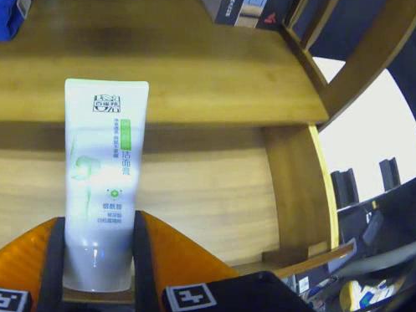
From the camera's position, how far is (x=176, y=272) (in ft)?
0.316

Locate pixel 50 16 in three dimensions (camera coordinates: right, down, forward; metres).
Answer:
(-0.202, -0.221, 0.281)

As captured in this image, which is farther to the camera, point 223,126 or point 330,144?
point 330,144

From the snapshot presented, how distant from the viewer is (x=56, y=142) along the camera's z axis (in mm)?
344

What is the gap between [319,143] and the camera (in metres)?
0.334

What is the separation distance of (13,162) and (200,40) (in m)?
0.323

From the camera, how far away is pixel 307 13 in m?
0.319

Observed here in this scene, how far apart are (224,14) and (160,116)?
20.9cm

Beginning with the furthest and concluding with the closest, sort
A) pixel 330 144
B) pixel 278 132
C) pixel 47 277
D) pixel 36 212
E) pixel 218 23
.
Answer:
pixel 330 144 → pixel 278 132 → pixel 218 23 → pixel 36 212 → pixel 47 277

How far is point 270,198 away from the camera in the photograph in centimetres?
41.2

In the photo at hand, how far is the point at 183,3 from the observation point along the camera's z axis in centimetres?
36.3

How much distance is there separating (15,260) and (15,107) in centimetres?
20.6

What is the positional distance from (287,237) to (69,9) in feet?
1.603

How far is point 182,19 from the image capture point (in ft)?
1.125

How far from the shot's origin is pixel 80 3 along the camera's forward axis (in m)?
0.309

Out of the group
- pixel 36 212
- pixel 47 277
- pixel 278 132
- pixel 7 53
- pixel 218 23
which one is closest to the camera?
pixel 47 277

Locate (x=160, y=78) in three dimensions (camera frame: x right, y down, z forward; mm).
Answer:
(-49, -96, 282)

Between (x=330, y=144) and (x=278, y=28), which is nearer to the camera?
(x=278, y=28)

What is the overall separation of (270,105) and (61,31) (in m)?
0.279

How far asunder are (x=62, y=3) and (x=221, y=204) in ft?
1.353

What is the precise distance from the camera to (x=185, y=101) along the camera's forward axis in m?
0.279

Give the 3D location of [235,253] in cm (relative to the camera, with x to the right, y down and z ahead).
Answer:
(5.0, 15.4, 36.5)

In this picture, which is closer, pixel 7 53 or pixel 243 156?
pixel 7 53
